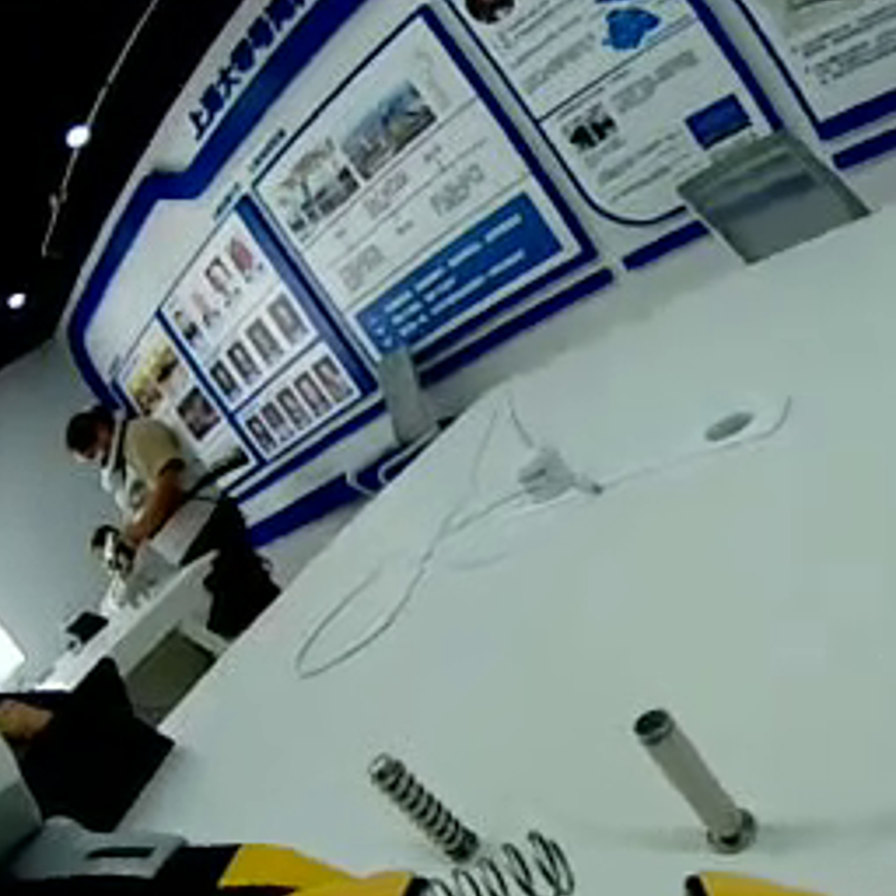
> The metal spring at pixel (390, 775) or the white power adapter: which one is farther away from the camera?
The white power adapter.
